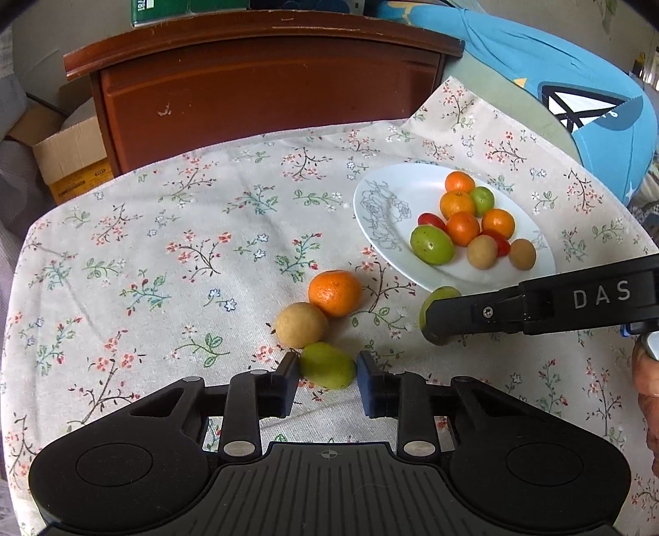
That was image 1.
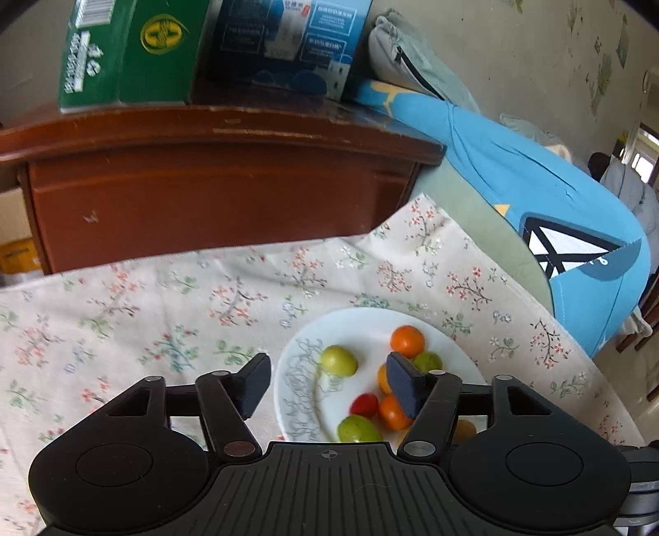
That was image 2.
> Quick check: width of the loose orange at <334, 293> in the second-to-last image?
roughly 3.3 centimetres
